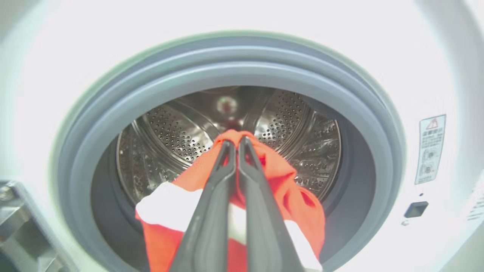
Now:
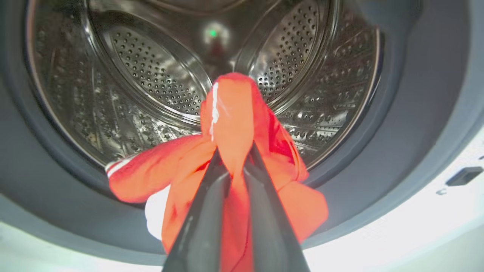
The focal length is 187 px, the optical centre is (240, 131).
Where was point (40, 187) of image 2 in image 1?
[112, 233]
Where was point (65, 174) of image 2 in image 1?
[123, 224]
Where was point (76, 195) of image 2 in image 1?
[129, 240]
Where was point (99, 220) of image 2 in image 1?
[144, 260]
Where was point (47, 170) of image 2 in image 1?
[115, 221]
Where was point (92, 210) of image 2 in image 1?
[138, 252]
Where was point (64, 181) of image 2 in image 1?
[123, 229]
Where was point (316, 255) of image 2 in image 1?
out of view
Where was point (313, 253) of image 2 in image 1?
out of view
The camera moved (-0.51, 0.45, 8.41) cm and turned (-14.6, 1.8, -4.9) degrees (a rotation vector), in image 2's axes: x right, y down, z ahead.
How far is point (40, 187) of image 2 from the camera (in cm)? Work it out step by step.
In image 1: (112, 233)
Lens distortion: too large to triangulate
Depth by eye ≈ 13.3 cm
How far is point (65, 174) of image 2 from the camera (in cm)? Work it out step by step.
In image 1: (123, 224)
Lens distortion: too large to triangulate
Depth by eye ≈ 15.9 cm
